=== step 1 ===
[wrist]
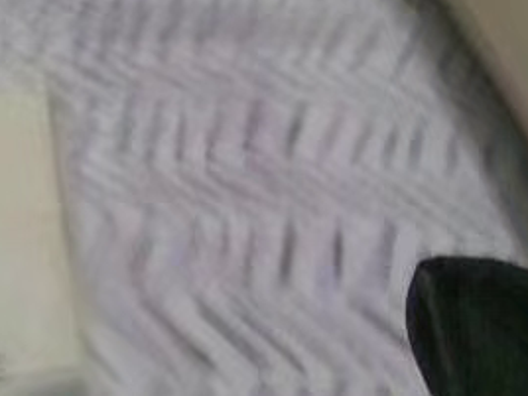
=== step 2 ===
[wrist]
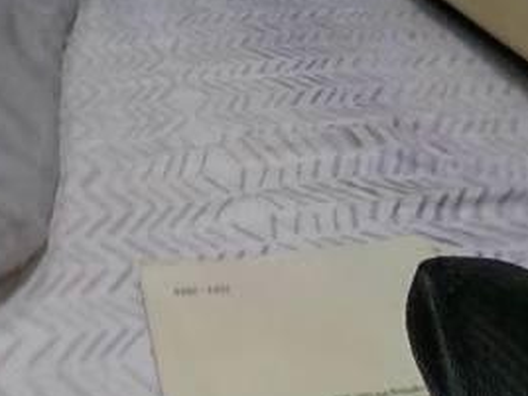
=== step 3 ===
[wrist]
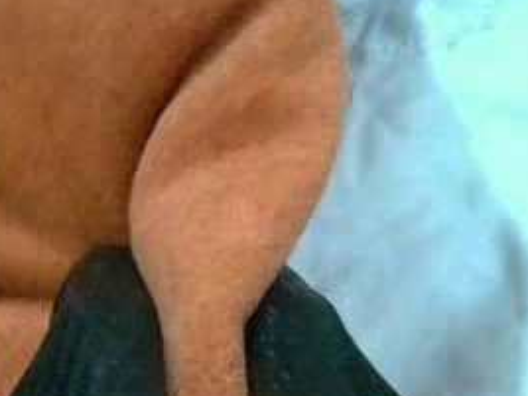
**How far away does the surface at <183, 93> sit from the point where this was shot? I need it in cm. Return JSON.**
{"estimate_cm": 8.2}

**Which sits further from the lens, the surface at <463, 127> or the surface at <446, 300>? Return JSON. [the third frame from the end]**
{"estimate": "surface at <463, 127>"}

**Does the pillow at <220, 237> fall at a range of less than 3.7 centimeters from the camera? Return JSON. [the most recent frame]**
{"estimate": false}

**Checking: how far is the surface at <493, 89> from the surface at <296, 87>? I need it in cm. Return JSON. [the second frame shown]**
{"estimate_cm": 17.7}

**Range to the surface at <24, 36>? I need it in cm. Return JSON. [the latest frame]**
{"estimate_cm": 8.9}

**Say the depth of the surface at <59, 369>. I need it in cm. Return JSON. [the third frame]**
{"estimate_cm": 6.6}

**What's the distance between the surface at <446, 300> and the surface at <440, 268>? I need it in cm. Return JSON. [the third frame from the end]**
{"estimate_cm": 0.5}

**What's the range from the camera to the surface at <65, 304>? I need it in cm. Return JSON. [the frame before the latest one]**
{"estimate_cm": 49.0}

